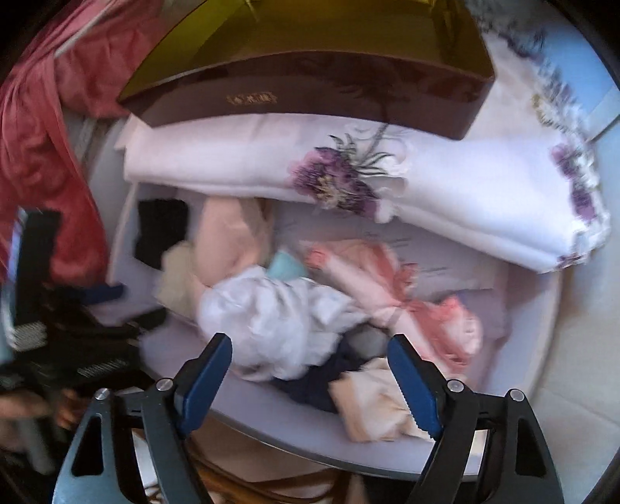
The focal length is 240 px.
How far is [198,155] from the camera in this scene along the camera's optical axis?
20.3 centimetres

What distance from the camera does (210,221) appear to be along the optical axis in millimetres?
238

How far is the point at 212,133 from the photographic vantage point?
0.20 m

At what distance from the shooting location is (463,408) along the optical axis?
0.174ft

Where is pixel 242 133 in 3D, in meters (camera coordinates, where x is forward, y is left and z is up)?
(0.191, 0.057, 0.122)

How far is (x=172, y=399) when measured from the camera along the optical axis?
65 mm

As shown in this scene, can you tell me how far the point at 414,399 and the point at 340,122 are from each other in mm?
194

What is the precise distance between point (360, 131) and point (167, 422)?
0.687ft

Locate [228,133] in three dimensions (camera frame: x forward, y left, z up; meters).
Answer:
(0.195, 0.073, 0.126)

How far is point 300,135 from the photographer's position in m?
0.18

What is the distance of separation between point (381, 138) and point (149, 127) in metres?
0.28

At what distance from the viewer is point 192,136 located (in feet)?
0.68

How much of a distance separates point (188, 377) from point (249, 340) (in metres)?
0.11

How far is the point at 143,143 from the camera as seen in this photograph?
22.6 cm

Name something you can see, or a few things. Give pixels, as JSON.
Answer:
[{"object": "white cloth", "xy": [279, 322]}]
